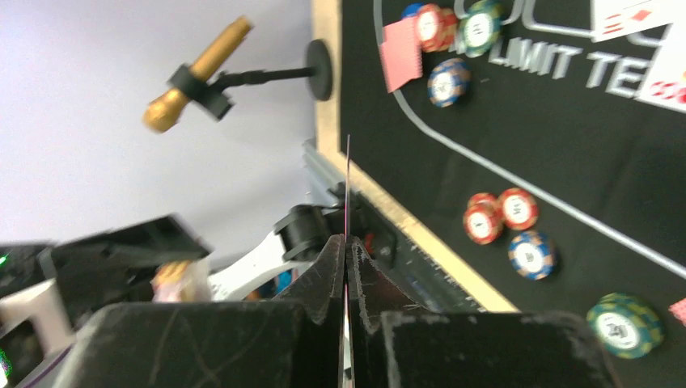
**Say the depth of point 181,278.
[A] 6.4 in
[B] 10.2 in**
B

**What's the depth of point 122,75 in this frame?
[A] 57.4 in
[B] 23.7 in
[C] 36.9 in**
B

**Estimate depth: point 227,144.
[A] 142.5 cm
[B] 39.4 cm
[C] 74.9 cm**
C

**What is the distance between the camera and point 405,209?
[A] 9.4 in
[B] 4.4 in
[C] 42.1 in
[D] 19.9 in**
D

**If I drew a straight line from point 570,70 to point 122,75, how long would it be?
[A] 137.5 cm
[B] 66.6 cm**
B

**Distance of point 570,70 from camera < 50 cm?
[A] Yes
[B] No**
A

